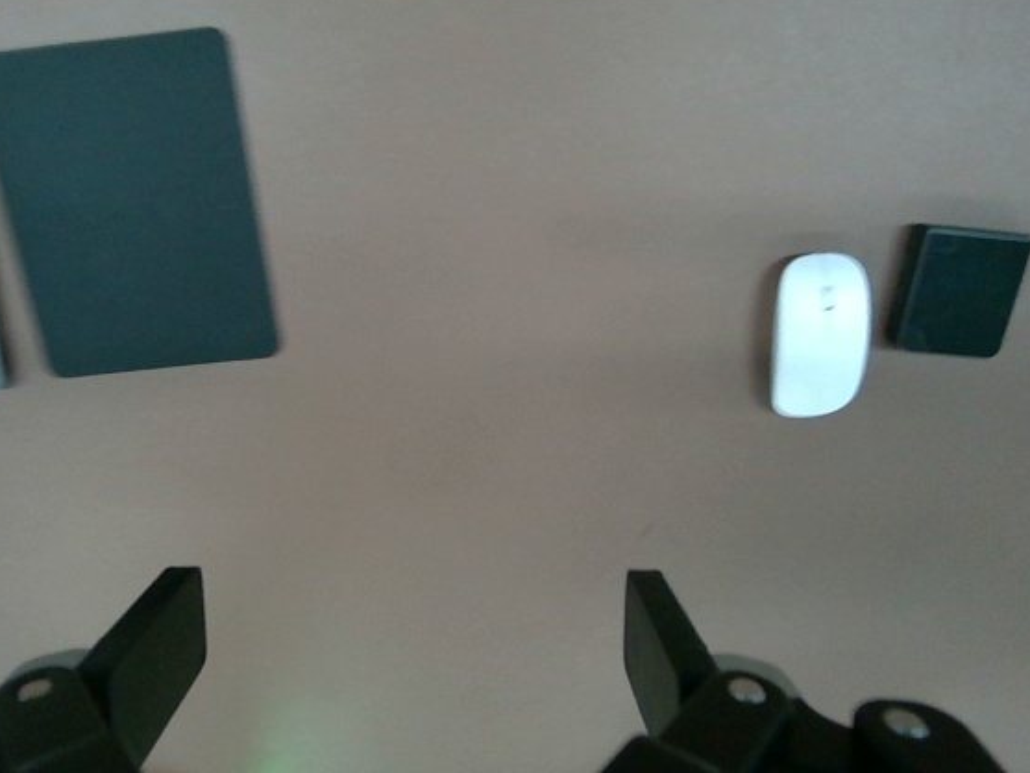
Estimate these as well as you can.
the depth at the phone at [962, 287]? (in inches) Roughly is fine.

18 in

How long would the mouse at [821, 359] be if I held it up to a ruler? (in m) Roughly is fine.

0.11 m

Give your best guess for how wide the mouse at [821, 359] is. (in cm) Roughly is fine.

6 cm

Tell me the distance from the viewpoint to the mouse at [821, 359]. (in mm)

467 mm

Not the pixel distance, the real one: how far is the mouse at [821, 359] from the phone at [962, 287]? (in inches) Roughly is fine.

4 in

